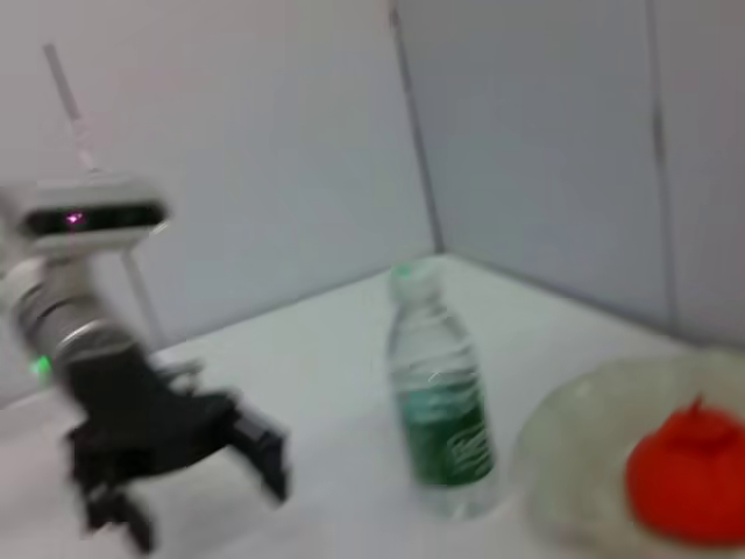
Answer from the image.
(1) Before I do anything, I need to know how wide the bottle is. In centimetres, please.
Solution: 5.6
